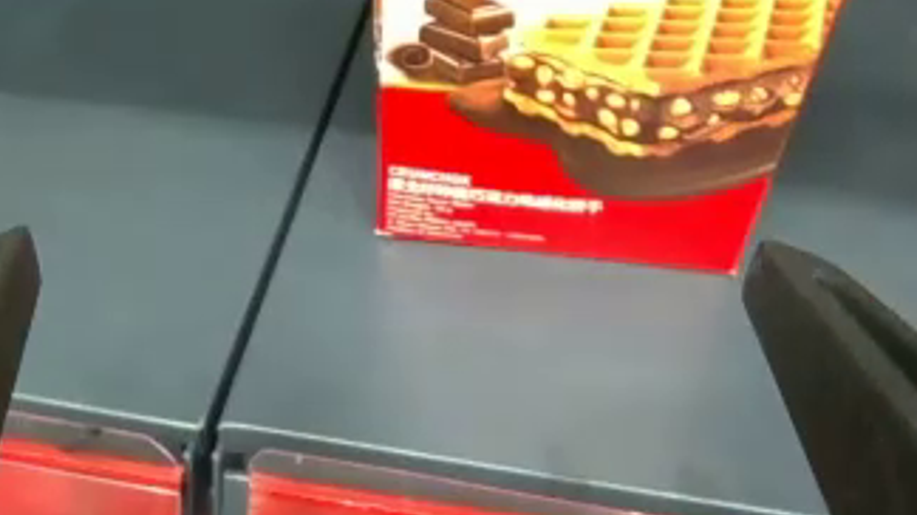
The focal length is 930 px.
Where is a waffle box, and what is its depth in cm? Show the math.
Position in the image: (604, 24)
Endpoints: (375, 28), (833, 28)
Apparent span = 833 - 375 = 458 px
Physical span ≈ 10.1 cm
Depth = focal length * physical span / apparent span = 930 * 10.1 / 458 = 20.5 cm
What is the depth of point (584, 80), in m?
0.217
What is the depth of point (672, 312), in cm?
24.1
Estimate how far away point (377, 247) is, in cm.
26.0
